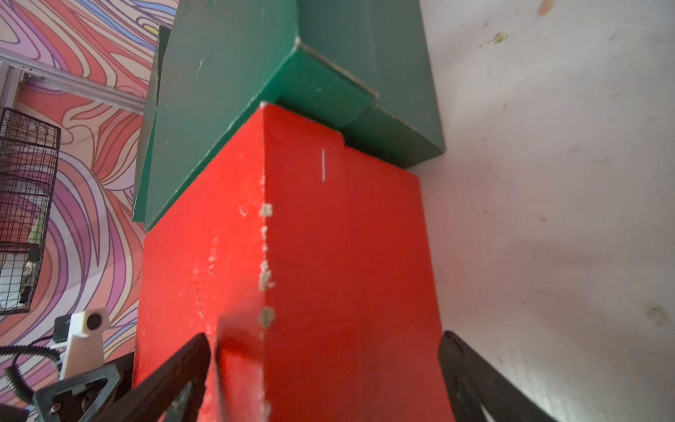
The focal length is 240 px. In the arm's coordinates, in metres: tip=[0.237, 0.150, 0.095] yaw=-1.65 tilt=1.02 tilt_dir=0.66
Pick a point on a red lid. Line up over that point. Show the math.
Red lid: at (204, 274)
Going straight down, the gripper lands at: (327, 345)
Gap right in the picture: about -0.055 m
Gap up in the picture: about 0.025 m
Picture right, in the arm's axes = (cos(yaw), sin(yaw)) = (cos(-1.65), sin(-1.65)) = (-0.079, -0.997)
Picture up, in the arm's axes = (-sin(yaw), cos(yaw)) = (0.997, -0.079)
Move = gap right * picture right + gap up * picture up = -0.055 * (-0.079, -0.997) + 0.025 * (0.997, -0.079) = (0.029, 0.053) m
Target = tip + move = (0.237, 0.150) + (0.029, 0.053) = (0.266, 0.203) m
Length of the move = sqrt(0.029^2 + 0.053^2) = 0.060 m
Lined up before the move (within 0.02 m)? 0.060 >= 0.02, so no
